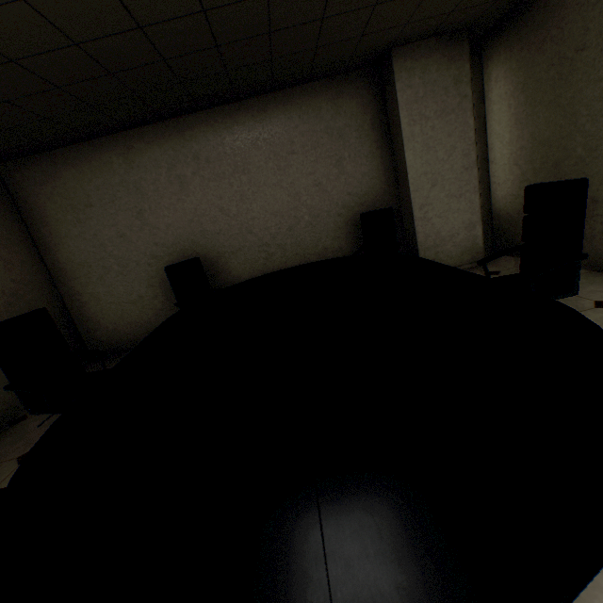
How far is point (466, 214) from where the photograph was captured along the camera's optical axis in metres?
4.35

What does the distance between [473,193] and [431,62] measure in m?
1.75

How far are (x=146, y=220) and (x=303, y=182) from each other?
94.1 inches

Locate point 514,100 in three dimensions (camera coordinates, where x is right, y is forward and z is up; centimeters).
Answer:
(270, 381, 254)

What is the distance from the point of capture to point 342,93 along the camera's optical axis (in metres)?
4.17

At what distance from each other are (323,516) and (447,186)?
4560 millimetres

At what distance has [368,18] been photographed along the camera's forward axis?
295 cm

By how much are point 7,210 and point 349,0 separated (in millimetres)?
4854

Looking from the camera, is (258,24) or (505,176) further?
(505,176)

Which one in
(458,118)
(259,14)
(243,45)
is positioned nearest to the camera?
(259,14)

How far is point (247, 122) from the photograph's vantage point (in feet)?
13.7

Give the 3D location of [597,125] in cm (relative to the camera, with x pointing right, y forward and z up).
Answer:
(291, 296, 172)

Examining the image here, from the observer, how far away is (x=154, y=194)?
436 cm

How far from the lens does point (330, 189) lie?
14.8 feet

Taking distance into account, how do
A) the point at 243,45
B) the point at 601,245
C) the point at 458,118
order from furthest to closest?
the point at 458,118 > the point at 601,245 > the point at 243,45

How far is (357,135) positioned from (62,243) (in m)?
4.59

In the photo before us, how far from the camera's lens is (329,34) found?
305cm

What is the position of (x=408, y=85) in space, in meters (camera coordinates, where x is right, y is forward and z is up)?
(1.36, 3.85, 2.76)

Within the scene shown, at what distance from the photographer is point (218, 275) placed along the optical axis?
474 cm

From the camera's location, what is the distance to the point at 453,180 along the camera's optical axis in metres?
4.21

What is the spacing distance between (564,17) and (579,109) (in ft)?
2.95

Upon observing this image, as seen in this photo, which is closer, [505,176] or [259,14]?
[259,14]

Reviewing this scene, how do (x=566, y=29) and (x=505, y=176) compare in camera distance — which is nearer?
(x=566, y=29)
